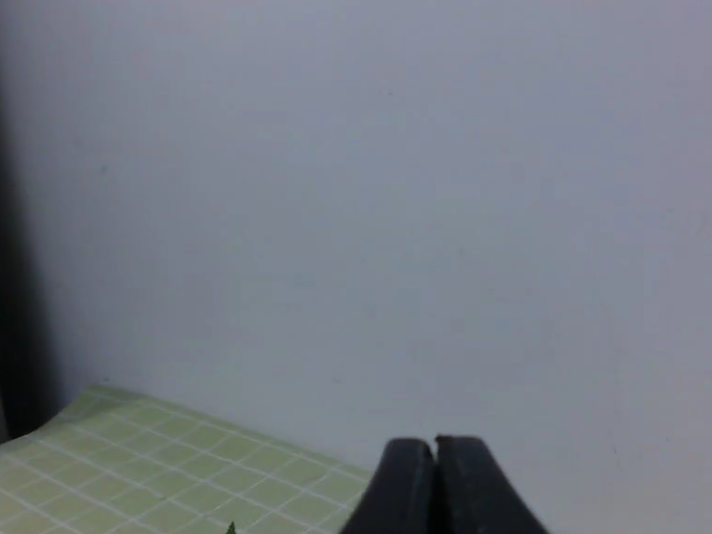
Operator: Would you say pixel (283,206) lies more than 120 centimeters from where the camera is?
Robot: no
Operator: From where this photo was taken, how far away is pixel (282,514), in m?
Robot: 0.707 meters, roughly.
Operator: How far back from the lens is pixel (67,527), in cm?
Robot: Close to 68.3 centimeters.
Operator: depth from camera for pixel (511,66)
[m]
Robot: I'd say 0.590 meters.
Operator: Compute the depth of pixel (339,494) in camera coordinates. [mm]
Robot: The depth is 743 millimeters.
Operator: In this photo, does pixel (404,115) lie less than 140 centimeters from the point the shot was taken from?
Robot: yes
